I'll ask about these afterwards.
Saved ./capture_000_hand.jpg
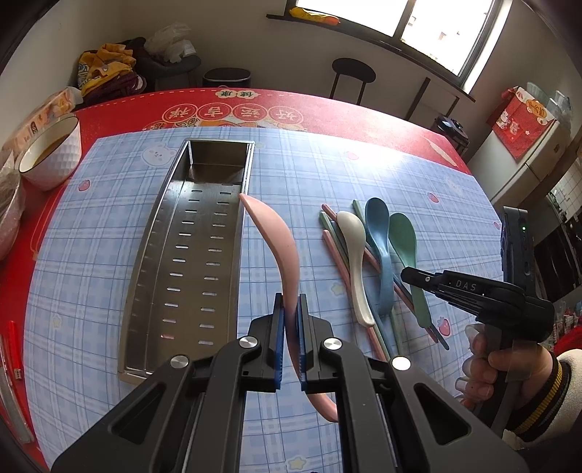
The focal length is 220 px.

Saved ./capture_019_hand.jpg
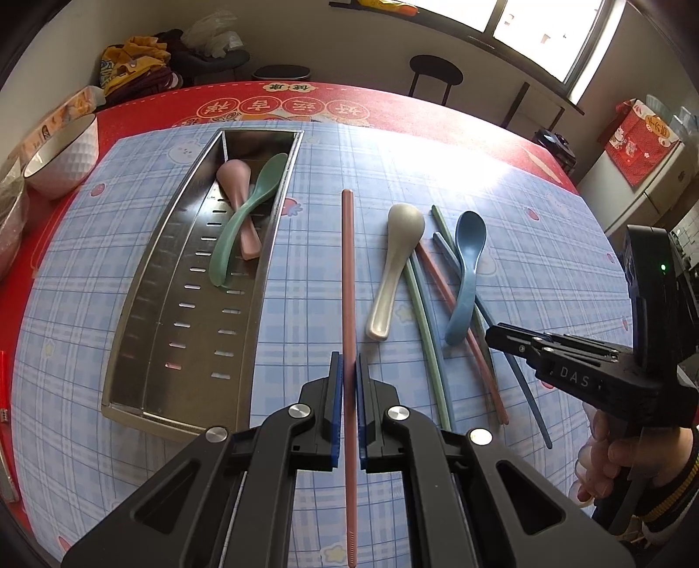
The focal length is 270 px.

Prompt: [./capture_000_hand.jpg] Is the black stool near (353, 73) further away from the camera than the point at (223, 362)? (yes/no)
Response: Yes.

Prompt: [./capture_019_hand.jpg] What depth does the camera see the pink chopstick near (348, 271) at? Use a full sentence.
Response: As far as I can tell, the pink chopstick near (348, 271) is 5 inches from the camera.

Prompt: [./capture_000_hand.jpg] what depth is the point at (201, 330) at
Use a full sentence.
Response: The distance from the camera to the point at (201, 330) comes out to 7 inches.

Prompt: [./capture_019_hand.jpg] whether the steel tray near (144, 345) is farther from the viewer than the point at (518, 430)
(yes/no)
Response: No.

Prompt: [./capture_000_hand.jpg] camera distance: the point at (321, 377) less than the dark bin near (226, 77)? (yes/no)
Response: Yes.

